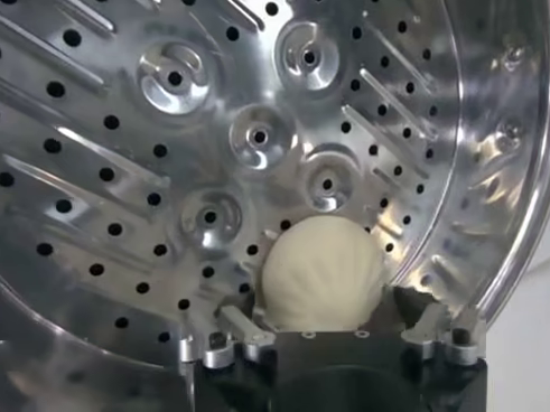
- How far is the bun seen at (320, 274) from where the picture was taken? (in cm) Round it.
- 23 cm from the camera.
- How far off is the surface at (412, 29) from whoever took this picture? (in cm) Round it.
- Somewhere near 22 cm.
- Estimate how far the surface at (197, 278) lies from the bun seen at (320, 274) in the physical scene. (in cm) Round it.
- That's roughly 7 cm.
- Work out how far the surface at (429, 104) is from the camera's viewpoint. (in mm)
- 233 mm from the camera.
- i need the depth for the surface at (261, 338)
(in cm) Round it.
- 16 cm, roughly.
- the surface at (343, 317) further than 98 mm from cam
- yes
